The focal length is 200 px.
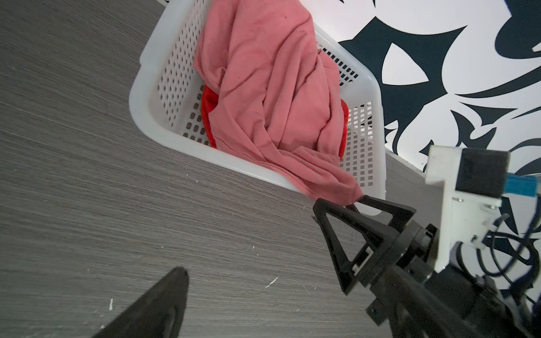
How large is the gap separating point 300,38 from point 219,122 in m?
0.17

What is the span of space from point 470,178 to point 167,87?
0.29m

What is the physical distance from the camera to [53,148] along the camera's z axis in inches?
9.04

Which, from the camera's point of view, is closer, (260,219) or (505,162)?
(505,162)

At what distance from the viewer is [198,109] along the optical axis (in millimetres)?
311

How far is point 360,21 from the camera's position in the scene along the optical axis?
0.32m

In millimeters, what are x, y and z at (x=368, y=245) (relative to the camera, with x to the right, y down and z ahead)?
(83, 60, 168)

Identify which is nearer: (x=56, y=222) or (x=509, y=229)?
(x=56, y=222)

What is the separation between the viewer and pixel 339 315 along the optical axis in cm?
35.0

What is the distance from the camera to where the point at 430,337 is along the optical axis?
6.5cm

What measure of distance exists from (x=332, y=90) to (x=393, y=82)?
18.4 centimetres

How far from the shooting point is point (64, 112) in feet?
0.79

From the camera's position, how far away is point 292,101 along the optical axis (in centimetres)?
28.3

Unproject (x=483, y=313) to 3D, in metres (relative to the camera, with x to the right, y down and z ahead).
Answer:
(0.149, 0.095, 0.136)

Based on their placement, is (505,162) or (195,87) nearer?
(505,162)

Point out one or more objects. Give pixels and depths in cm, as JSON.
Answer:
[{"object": "basket", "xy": [136, 96], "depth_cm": 17.9}, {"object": "salmon-pink t-shirt", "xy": [269, 99], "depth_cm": 27.9}]

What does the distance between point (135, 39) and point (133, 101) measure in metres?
0.18

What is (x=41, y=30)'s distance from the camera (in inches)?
9.73
